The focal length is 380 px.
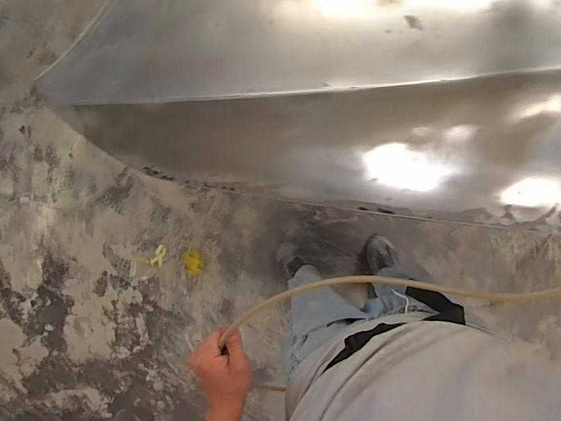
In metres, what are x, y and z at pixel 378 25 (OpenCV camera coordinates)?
(0.120, -0.225, 0.456)

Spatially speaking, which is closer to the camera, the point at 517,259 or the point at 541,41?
the point at 541,41

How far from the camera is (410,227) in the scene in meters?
1.431

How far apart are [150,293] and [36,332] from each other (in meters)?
0.473

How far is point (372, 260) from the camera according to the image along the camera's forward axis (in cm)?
142.8

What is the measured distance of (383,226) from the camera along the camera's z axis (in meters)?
1.426

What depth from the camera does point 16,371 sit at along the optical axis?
4.818ft

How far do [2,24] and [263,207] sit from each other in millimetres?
1256

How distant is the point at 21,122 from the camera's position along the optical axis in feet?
4.960

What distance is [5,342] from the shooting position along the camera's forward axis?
148.2cm

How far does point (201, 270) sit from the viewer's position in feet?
4.881

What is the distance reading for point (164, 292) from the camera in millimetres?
1483

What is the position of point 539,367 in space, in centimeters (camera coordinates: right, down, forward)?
(98.7, 59.8, 142.9)

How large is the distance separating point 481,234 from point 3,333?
1.900m

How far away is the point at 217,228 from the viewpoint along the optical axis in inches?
58.56

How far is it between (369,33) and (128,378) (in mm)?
1496

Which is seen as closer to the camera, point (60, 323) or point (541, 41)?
point (541, 41)

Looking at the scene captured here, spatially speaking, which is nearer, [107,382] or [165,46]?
[165,46]

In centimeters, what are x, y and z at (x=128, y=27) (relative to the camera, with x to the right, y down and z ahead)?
(-19.4, -23.3, 47.8)

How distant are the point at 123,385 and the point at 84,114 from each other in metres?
1.300

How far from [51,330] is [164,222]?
61.0 cm
